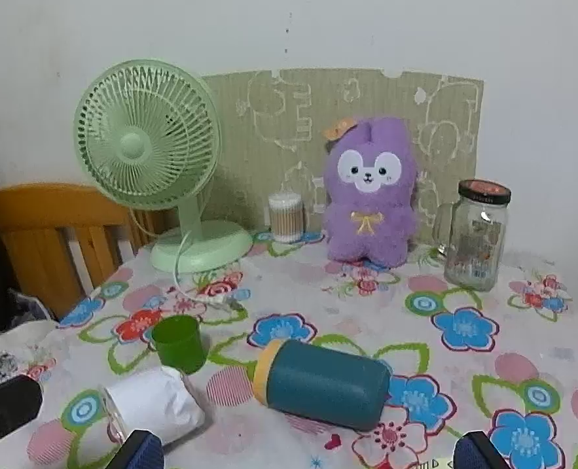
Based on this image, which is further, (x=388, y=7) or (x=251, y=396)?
(x=388, y=7)

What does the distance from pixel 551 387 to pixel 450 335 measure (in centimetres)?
13.3

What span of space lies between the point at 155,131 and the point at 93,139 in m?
0.104

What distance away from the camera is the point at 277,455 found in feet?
0.965

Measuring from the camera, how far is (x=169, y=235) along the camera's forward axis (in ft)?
2.275

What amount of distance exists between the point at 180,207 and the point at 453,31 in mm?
505

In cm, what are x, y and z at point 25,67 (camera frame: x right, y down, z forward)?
(-58.9, -41.9, 72.2)

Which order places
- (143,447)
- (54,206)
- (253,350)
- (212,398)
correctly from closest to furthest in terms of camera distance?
(143,447) < (212,398) < (253,350) < (54,206)

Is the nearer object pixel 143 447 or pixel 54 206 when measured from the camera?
pixel 143 447

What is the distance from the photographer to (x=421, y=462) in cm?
27.4

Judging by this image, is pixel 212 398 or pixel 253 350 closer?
pixel 212 398

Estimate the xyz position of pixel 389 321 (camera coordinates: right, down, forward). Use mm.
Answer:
(120, 101, 460)

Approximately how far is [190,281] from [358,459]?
37.5 centimetres

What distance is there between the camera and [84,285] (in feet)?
3.015

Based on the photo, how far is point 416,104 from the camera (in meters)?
0.583

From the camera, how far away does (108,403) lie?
354 millimetres

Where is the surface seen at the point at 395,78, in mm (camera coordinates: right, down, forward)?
(156, -247, 577)

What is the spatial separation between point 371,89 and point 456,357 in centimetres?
41.5

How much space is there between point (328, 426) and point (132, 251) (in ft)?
1.965

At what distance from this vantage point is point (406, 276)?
55.6 cm

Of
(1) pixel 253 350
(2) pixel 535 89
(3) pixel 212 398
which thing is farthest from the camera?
(2) pixel 535 89

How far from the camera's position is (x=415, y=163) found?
0.573 meters

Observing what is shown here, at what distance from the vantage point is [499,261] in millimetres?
489
